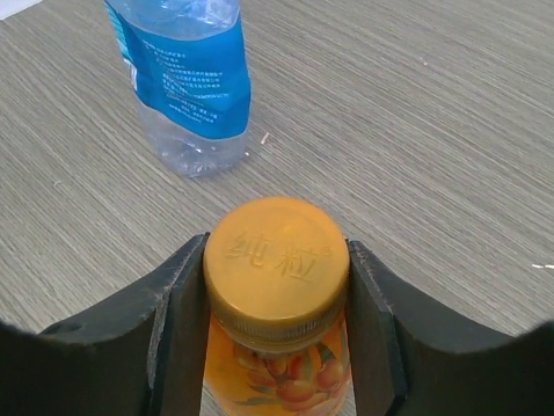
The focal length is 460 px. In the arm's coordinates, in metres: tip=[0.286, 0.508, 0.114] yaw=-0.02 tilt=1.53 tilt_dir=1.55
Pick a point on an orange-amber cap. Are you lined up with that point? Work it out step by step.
Orange-amber cap: pixel (277, 252)
Where the gripper would land, going straight down: (279, 253)
Gap right in the image: about 0.000 m
Gap up in the image: about -0.016 m
Image right, in the arm's axes = (cos(yaw), sin(yaw)) = (cos(-0.02), sin(-0.02)) = (1.000, -0.020)
Image up, in the arm's axes = (-sin(yaw), cos(yaw)) = (0.020, 1.000)
Move = gap right * image right + gap up * image up = 0.000 * (1.000, -0.020) + (-0.016) * (0.020, 1.000) = (0.000, -0.016) m
Goal = tip + move = (0.286, 0.508) + (0.000, -0.016) = (0.286, 0.492) m
Length of the move = sqrt(0.000^2 + (-0.016)^2) = 0.016 m
Lined up (within 0.02 m)? 0.016 < 0.02, so yes
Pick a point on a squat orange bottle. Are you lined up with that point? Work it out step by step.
Squat orange bottle: pixel (277, 373)
Where the gripper would land, going straight down: (279, 253)
Gap right in the image: about 0.001 m
Gap up in the image: about -0.037 m
Image right, in the arm's axes = (cos(yaw), sin(yaw)) = (cos(-0.02), sin(-0.02)) = (1.000, -0.020)
Image up, in the arm's axes = (-sin(yaw), cos(yaw)) = (0.020, 1.000)
Move = gap right * image right + gap up * image up = 0.001 * (1.000, -0.020) + (-0.037) * (0.020, 1.000) = (0.000, -0.037) m
Goal = tip + move = (0.286, 0.508) + (0.000, -0.037) = (0.286, 0.471) m
Length of the move = sqrt(0.000^2 + (-0.037)^2) = 0.037 m
Lined up (within 0.02 m)? 0.037 >= 0.02, so no
